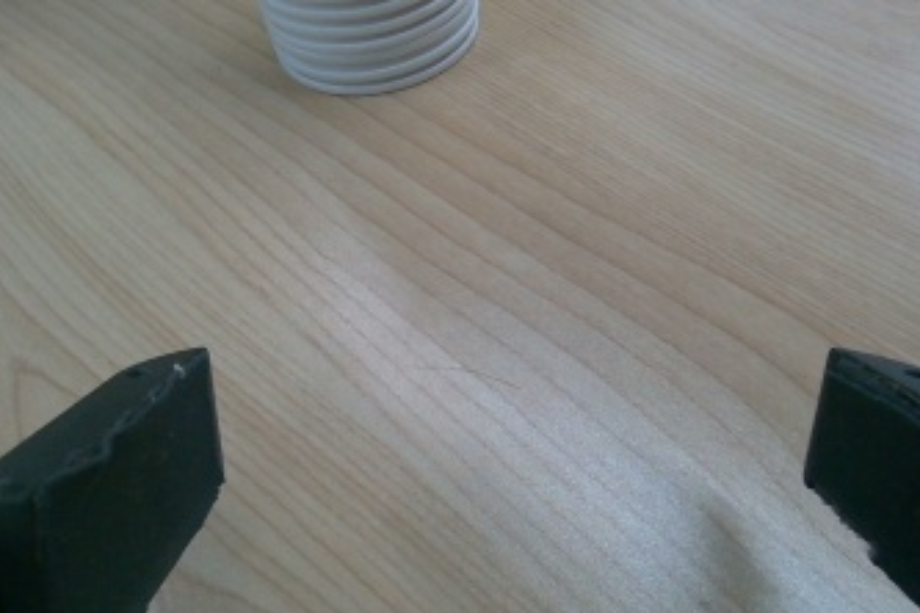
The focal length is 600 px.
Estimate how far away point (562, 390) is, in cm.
13.5
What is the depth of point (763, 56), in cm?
18.6
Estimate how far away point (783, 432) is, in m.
0.125
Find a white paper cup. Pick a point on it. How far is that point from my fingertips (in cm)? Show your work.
Where the fingertips would meet: pixel (504, 365), depth ≈ 11.2 cm
White paper cup: pixel (357, 48), depth ≈ 18.1 cm
Forward = object depth - fingertip depth = 18.1 - 11.2 = 6.9 cm
Right of the fingertips ≈ -3.9 cm
Down from the fingertips ≈ -9.2 cm
Distance = √(forward² + right² + down²) = √(6.9² + (-3.9)² + (-9.2)²) = 12.1 cm
